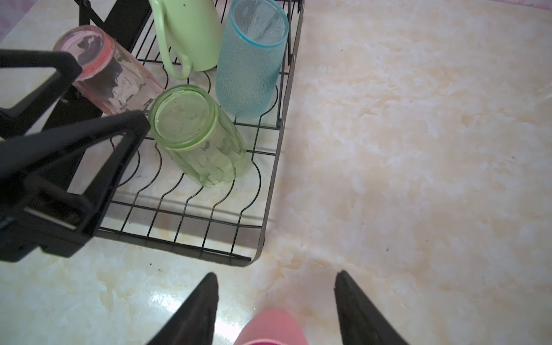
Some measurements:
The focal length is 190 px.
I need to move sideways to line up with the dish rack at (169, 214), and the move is 14 centimeters left.
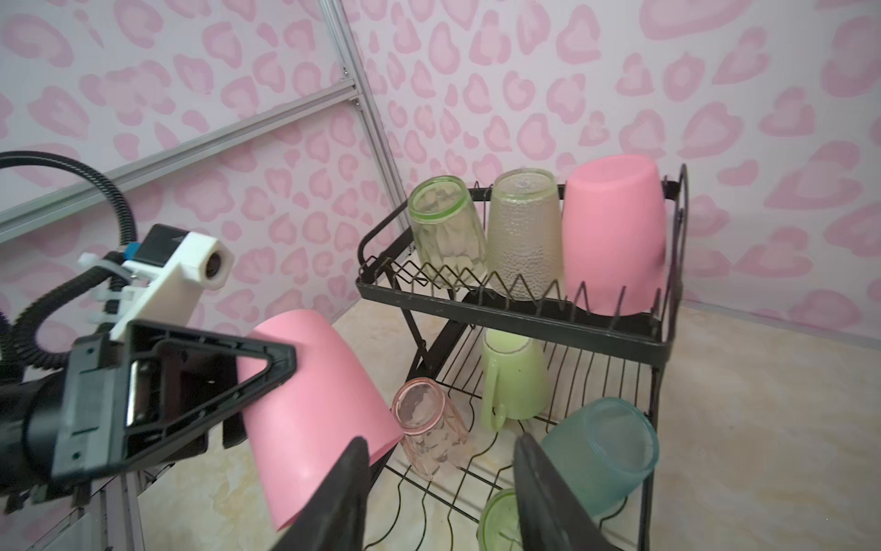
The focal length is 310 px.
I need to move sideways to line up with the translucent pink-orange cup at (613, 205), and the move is 12 centimeters right.
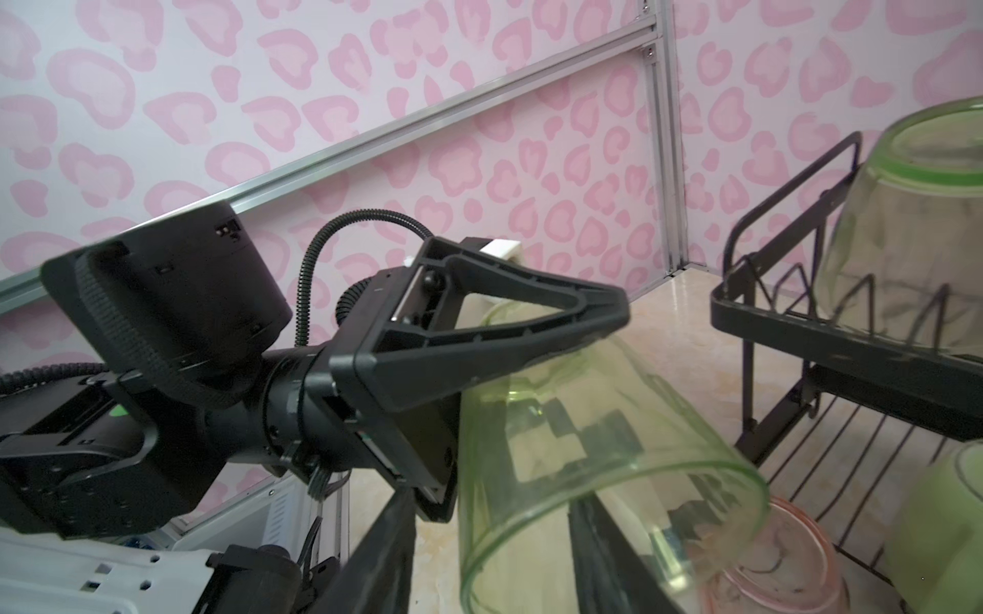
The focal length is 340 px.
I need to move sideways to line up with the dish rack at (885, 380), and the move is 16 centimeters right.
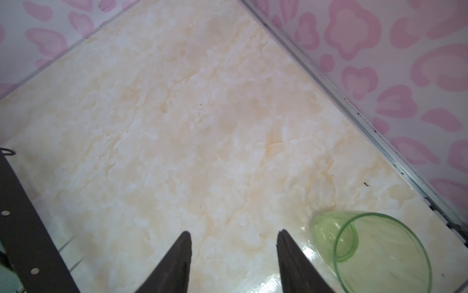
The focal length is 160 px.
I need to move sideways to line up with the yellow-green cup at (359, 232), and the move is 19 centimeters right.
